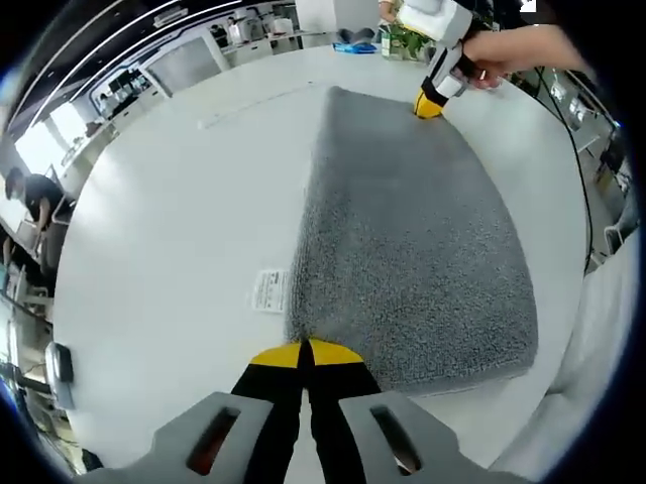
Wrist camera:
From where this photo was taken, how far away is the point at (349, 360)?
Answer: Depth: 84 millimeters.
How much further from the camera does the white table near (172, 222) appear to be than the towel near (404, 232)?
Answer: 52 millimeters.
If I'm looking through this camera, how far away is the white care tag near (268, 290)?
Answer: It's 145 millimeters away.
Which is nearer in depth, the point at (244, 350) or the point at (321, 196)?
Answer: The point at (244, 350) is closest.
